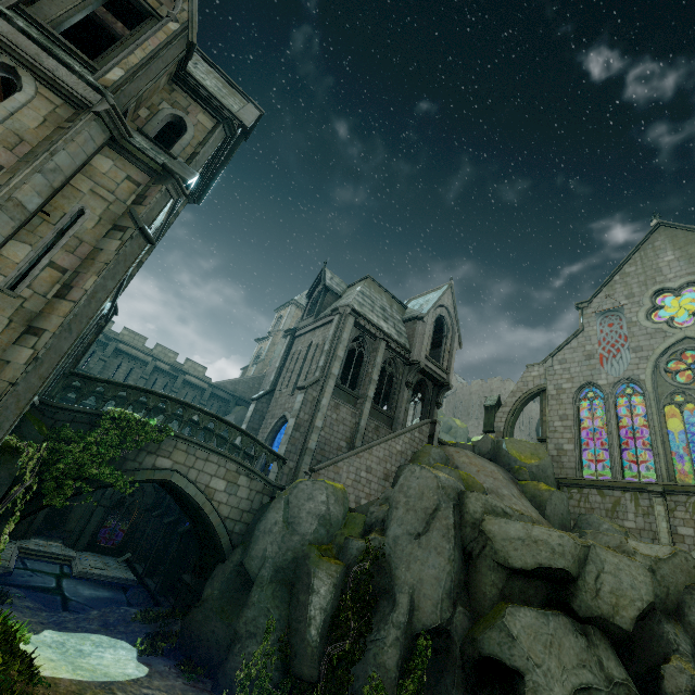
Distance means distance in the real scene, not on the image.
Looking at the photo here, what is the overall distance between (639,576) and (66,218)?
18.8 meters

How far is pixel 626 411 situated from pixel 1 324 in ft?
138

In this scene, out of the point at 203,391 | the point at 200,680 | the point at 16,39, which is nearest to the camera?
the point at 16,39

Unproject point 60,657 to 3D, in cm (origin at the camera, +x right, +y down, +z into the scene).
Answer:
(-829, 895, 1003)

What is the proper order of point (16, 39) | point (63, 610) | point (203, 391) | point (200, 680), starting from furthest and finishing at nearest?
point (203, 391) > point (63, 610) > point (200, 680) > point (16, 39)

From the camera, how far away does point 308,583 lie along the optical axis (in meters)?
11.2

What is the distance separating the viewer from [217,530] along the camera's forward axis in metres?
13.2

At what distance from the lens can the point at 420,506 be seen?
1252 cm

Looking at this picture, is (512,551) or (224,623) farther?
(224,623)

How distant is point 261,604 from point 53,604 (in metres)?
10.4

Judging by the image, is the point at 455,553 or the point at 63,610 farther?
the point at 63,610

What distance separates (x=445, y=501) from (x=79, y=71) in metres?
17.5

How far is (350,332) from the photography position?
23188 mm

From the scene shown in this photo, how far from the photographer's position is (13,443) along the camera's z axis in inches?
328

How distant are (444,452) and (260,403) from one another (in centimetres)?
1335

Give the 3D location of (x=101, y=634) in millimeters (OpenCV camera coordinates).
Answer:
(-8897, 10390, 12570)

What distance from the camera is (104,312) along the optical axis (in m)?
13.0

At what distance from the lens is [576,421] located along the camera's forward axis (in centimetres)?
2433

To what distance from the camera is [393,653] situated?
10102 mm

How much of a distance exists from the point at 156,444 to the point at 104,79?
464 inches

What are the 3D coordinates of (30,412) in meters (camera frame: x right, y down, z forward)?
(-9.71, 1.98, 10.66)

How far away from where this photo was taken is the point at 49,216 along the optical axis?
927 cm

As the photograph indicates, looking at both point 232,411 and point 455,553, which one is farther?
point 232,411
